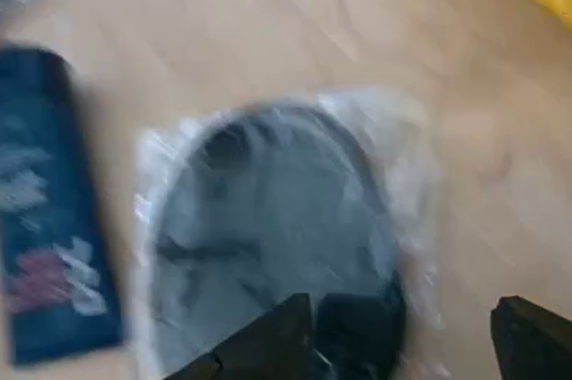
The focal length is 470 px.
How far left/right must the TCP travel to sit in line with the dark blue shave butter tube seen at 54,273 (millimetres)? Left: 105 mm
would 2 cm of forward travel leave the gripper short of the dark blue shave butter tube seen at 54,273 Yep
